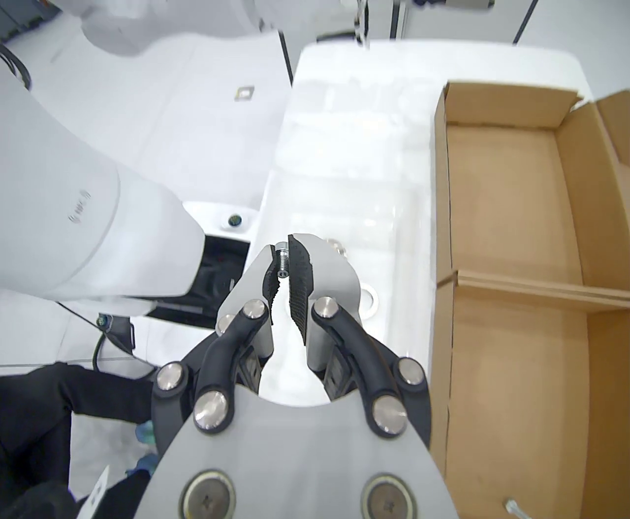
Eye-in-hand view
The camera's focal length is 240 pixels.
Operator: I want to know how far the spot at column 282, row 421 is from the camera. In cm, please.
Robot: 5.6 centimetres
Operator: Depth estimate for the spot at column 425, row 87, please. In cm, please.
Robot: 44.1 centimetres
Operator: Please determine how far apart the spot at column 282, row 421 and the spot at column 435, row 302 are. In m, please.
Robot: 0.321 metres
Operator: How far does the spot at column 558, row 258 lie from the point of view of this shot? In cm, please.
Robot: 30.8 centimetres
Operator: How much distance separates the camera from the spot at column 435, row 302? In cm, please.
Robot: 31.7 centimetres
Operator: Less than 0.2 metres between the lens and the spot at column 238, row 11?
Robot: No
